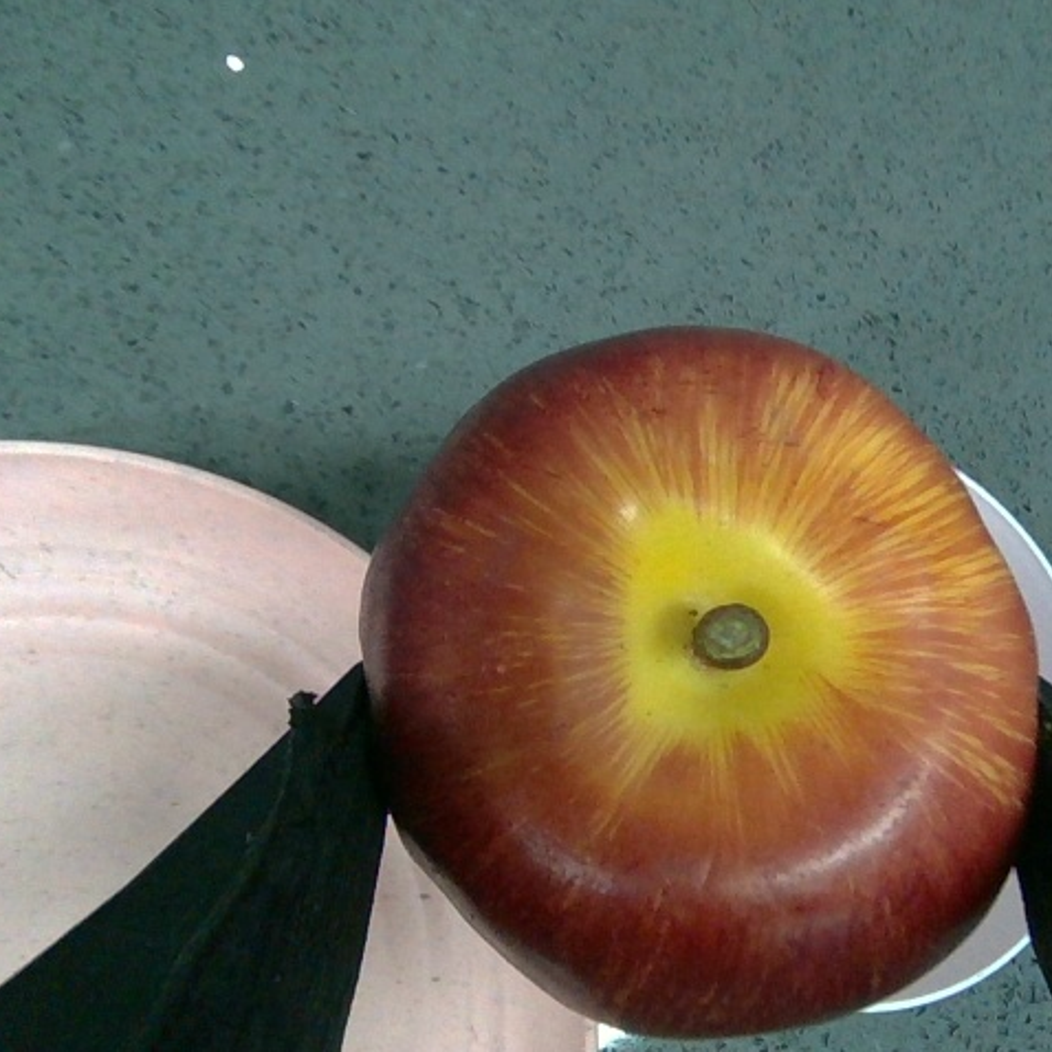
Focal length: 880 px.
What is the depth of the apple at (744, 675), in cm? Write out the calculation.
Real span: about 6.6 cm
Edges: (374, 723), (1034, 638)
Span in the image = sqrt((1034 - 374)^2 + (723 - 638)^2) = 665 px
Distance from the camera = focal length * real span / span in the image = 880 * 6.6 / 665 = 8.7 cm
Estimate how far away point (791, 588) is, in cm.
8.2
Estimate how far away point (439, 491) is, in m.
0.09
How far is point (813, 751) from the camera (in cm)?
7.9
